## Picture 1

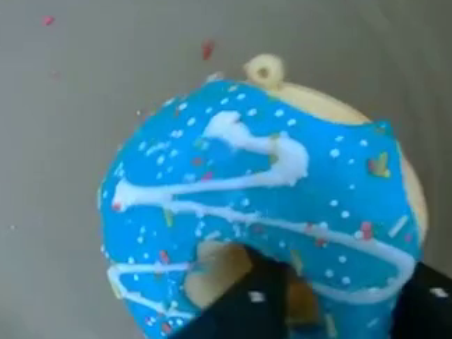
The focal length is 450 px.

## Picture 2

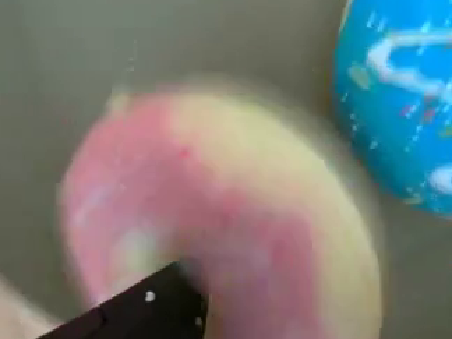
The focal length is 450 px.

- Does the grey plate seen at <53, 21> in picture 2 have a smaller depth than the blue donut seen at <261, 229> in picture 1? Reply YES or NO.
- NO
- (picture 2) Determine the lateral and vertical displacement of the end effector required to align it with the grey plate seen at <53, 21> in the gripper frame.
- 6.9 cm to the left; 5.6 cm up
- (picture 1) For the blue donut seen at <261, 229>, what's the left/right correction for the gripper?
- 1.7 cm to the left
